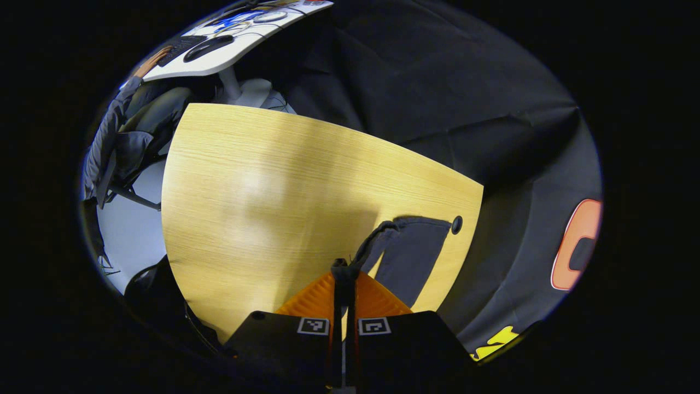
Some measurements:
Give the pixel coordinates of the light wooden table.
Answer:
262,202
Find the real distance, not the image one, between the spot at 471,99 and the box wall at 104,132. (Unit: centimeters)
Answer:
not visible
